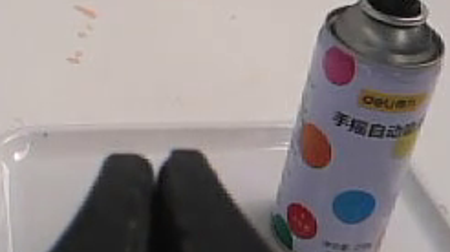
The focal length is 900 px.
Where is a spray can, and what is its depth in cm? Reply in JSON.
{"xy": [375, 70], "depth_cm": 42.7}
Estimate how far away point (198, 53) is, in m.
0.66
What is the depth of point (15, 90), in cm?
59.5
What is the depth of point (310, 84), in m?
0.46
